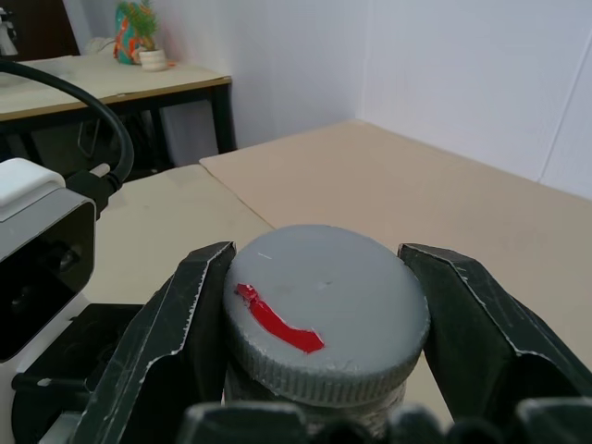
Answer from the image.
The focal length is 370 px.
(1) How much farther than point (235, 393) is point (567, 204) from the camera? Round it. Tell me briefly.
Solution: by 40 centimeters
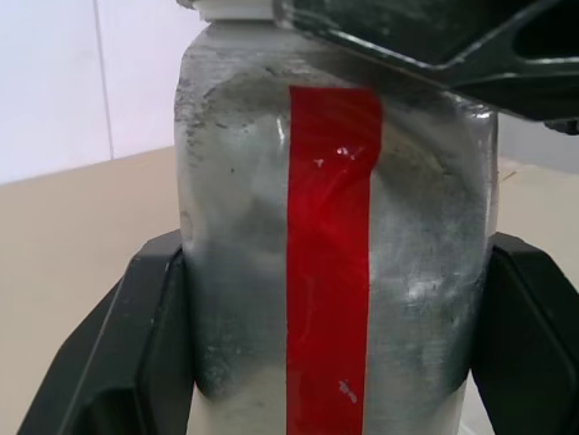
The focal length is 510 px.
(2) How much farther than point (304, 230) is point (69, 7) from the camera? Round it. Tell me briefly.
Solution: by 46 centimeters
